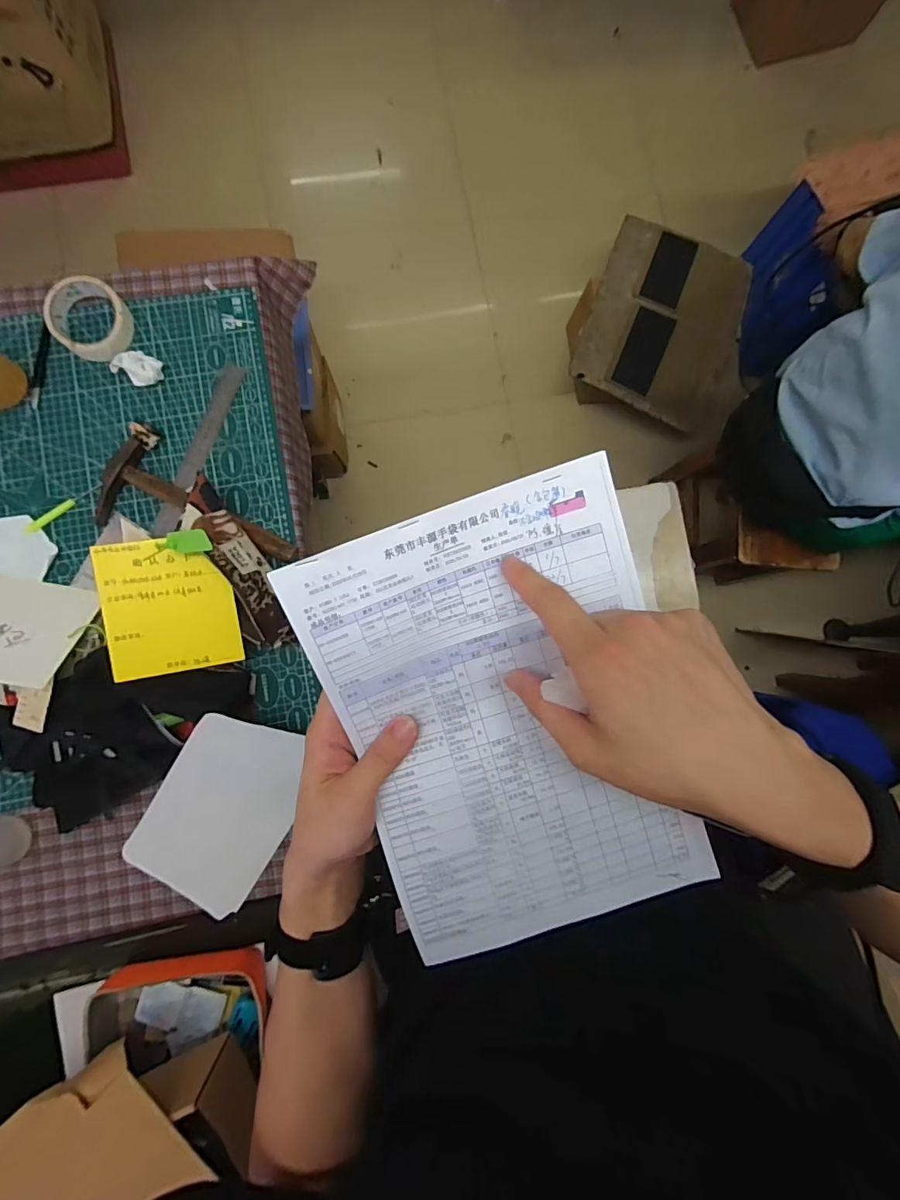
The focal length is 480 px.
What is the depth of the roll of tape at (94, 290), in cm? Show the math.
Edges: (43, 319), (133, 319)
True size: about 11.1 cm
Apparent size = 133 - 43 = 90 px
Depth = focal length * true size / apparent size = 480 * 11.1 / 90 = 59.2 cm
